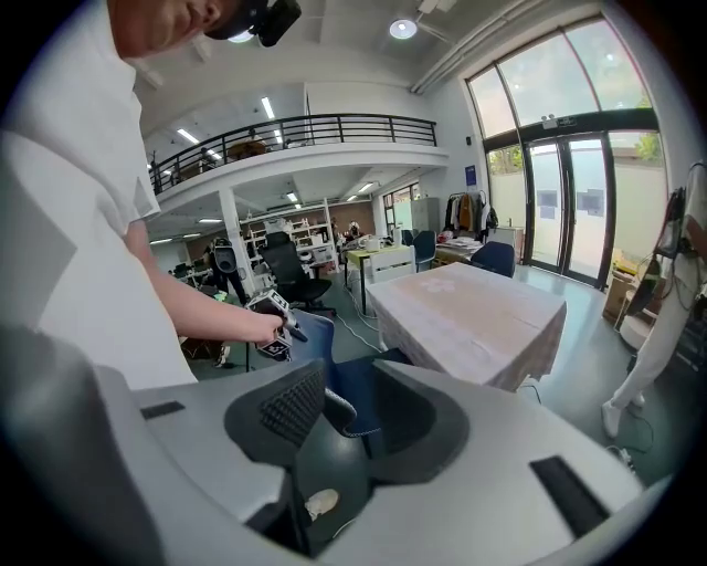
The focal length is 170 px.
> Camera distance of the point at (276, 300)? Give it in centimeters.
42.0
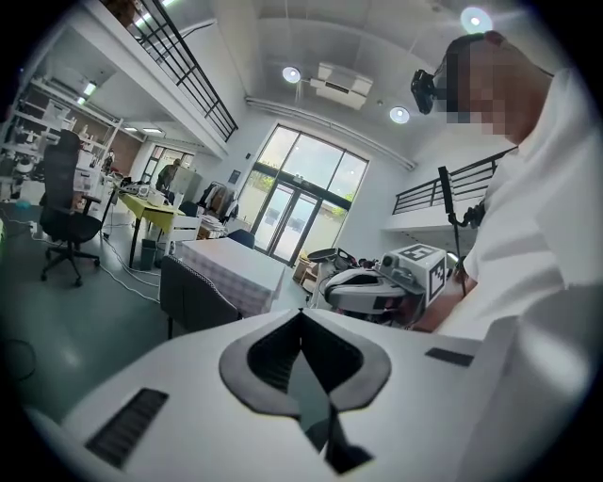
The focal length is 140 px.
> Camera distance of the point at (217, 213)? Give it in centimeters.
369.3
